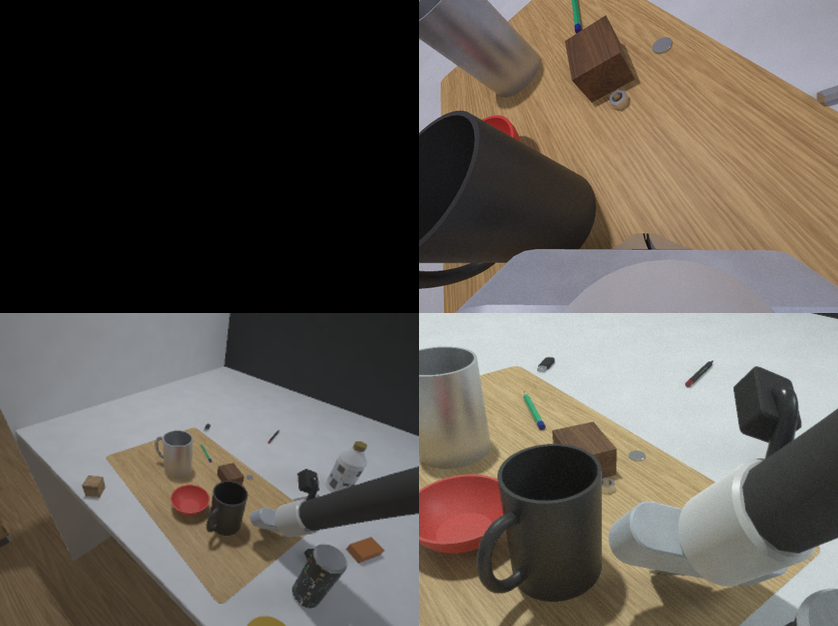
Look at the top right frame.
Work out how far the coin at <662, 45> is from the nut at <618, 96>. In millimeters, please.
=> 68 mm
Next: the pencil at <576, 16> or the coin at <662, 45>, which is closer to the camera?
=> the coin
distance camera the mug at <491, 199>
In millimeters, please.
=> 101 mm
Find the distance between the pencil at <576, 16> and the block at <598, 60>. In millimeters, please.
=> 148 mm
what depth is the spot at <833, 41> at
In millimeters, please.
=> 158 mm
